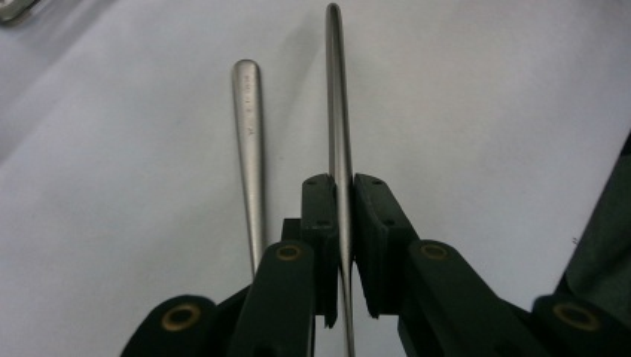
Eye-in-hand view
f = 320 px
[INFO] distant one of the point at [613, 150], the metal fork near [338, 112]: the point at [613, 150]
[INFO] larger camera distance the point at [450, 255] or the point at [262, 112]: the point at [262, 112]
[INFO] the point at [137, 217] distance to camera: 5.5 inches
[INFO] the point at [526, 170] distance from viewpoint: 6.4 inches
[INFO] the point at [354, 125] distance from viewpoint: 6.2 inches
